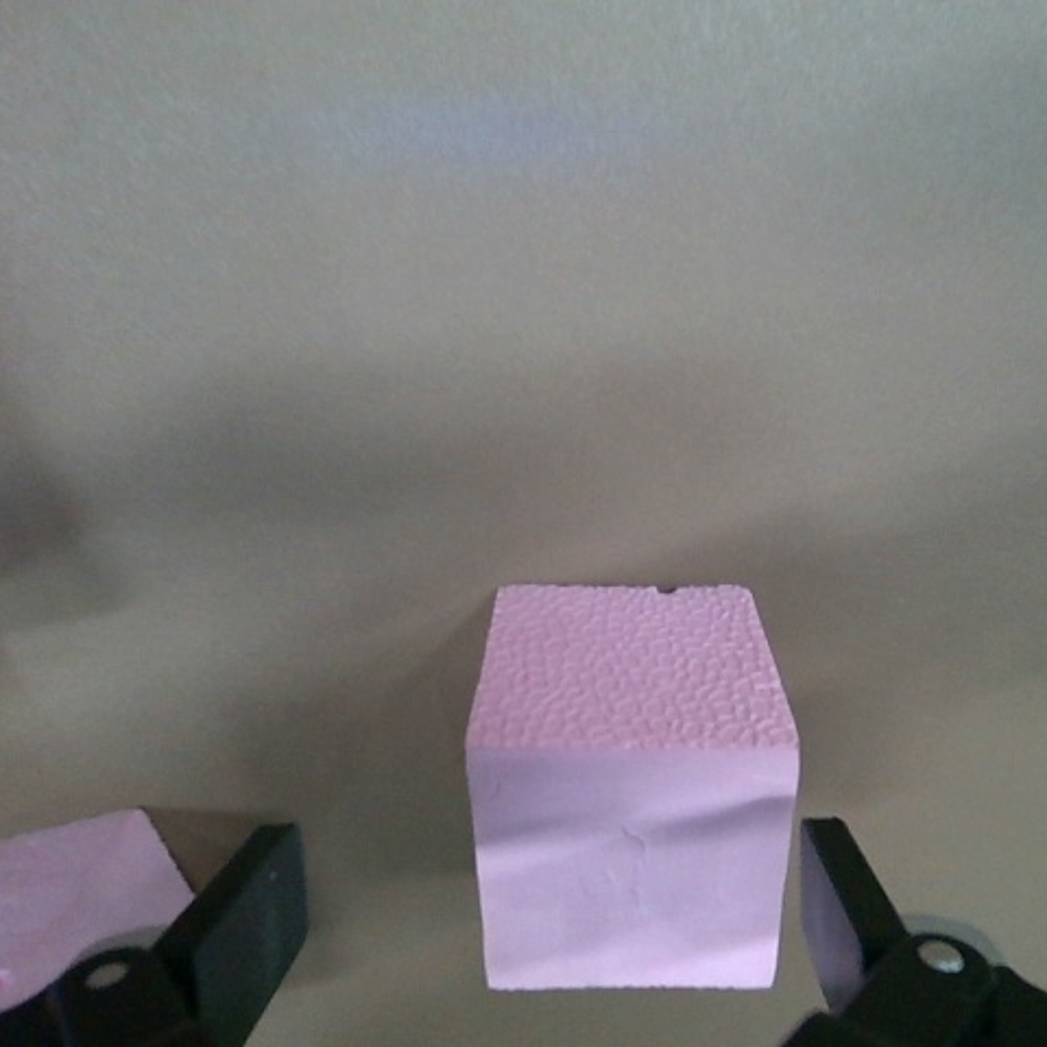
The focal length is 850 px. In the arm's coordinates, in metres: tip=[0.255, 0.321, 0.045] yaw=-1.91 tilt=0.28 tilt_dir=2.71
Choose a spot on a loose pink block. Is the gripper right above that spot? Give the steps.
Loose pink block: at (635, 808)
Spot straight below the gripper: (554, 834)
Gap right in the picture ≈ 0.016 m
Gap up in the picture ≈ 0.015 m
Picture right, in the arm's axes = (cos(yaw), sin(yaw)) = (cos(-1.91), sin(-1.91)) = (-0.333, -0.943)
Picture up, in the arm's axes = (-sin(yaw), cos(yaw)) = (0.943, -0.333)
Move = gap right × picture right + gap up × picture up = 0.016 × (-0.333, -0.943) + 0.015 × (0.943, -0.333) = (0.009, -0.020) m
New position = tip + move = (0.255, 0.321) + (0.009, -0.020) = (0.264, 0.301) m
Distance to move = √(0.009² + (-0.020)²) = 0.022 m
Lined up (within 0.02 m)? 0.022 ≥ 0.02, so no
